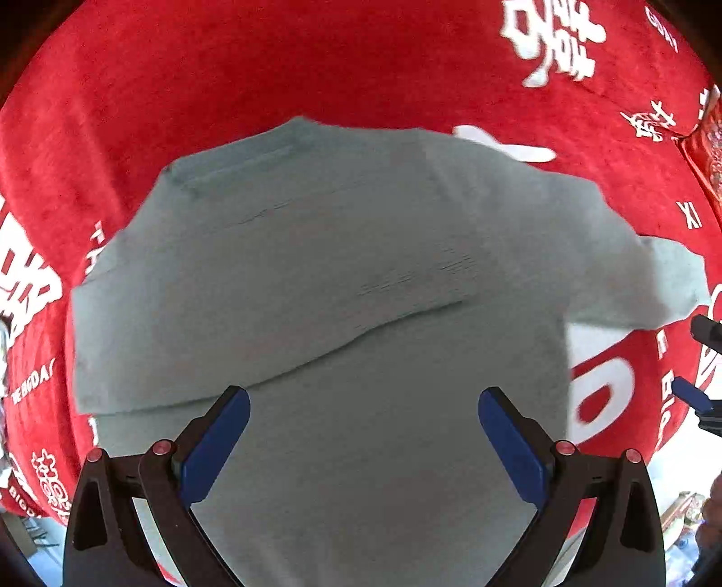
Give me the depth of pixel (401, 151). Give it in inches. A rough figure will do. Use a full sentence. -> Seen from the camera, pixel (401, 151) lies at a depth of 8 inches.
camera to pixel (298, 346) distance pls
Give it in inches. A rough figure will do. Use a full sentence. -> Pixel (298, 346) lies at roughly 7 inches from the camera.
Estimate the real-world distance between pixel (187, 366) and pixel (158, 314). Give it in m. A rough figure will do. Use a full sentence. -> The Euclidean distance from pixel (187, 366) to pixel (158, 314) measures 0.05 meters.
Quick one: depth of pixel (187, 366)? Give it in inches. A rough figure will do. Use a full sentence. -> The distance between the lens and pixel (187, 366) is 6 inches.
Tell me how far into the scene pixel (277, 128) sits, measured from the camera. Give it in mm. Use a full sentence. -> The distance from the camera to pixel (277, 128) is 202 millimeters.
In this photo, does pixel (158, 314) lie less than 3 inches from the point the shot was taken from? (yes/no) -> no
